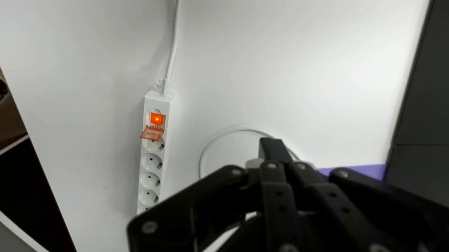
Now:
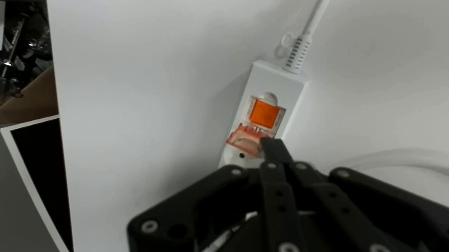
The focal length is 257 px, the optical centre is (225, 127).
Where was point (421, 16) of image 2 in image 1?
[211, 65]
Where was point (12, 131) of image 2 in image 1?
out of view
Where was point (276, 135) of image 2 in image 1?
[165, 128]
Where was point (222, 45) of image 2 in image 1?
[126, 86]
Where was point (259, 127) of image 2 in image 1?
[156, 125]
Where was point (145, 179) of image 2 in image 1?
[100, 168]
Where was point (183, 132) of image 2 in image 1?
[116, 135]
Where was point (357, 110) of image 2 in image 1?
[200, 107]
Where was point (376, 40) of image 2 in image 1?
[197, 76]
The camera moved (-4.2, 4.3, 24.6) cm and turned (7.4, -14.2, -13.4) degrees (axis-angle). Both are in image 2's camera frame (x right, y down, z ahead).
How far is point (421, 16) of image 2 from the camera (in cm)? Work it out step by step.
Match in image 1: (211, 65)
Lens distortion: small
Corrected for the turn = (211, 65) rotated by (-7.4, 14.2, 13.4) degrees = (285, 104)
Parallax in x = 285 - 421 = -136 px
Pixels from centre = 285 - 225 = 60 px
Depth = (focal length * move right - pixels from centre * move ahead) / parallax = (257 * (-4.2) - 60 * 24.6) / (-136) = (-1079.4 - 1476) / (-136) = -2555.4 / (-136) = 18.8 cm
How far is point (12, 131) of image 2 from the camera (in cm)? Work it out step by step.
Match in image 1: out of view, so can't triangulate
Estimated depth: about 74.9 cm
